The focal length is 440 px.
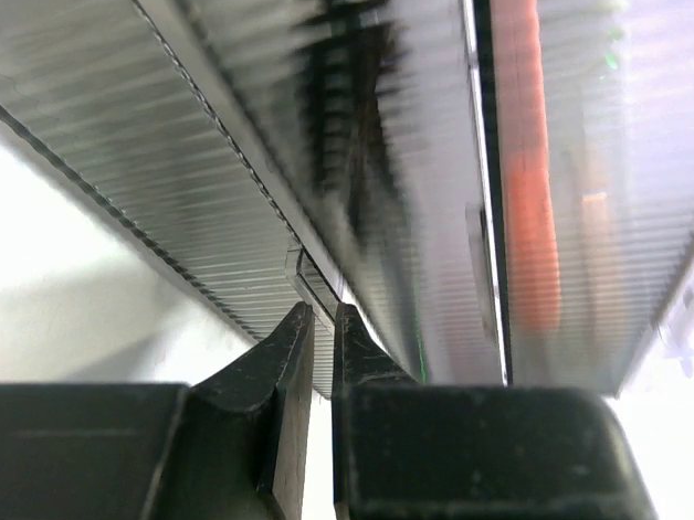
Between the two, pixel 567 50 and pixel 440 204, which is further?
pixel 440 204

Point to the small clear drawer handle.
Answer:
[309, 284]

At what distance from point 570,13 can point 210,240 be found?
11.0 centimetres

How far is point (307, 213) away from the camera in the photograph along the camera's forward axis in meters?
0.126

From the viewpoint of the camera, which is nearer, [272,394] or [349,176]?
[272,394]

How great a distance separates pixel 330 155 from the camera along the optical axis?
0.358 ft

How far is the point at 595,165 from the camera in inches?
4.08

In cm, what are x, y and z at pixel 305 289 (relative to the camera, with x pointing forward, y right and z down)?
(14.2, -1.4, 1.0)

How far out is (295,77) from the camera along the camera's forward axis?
0.305 ft

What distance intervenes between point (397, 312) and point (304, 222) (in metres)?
0.063

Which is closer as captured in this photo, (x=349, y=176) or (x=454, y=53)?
(x=454, y=53)

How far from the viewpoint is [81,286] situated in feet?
0.390

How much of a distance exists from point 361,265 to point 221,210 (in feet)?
0.160

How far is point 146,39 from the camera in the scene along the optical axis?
0.084 meters

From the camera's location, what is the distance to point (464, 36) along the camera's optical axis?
3.20 inches

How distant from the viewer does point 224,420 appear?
0.143 ft

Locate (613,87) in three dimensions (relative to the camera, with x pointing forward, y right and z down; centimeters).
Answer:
(8.6, 5.3, -3.4)

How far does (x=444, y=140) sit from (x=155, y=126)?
6.9cm
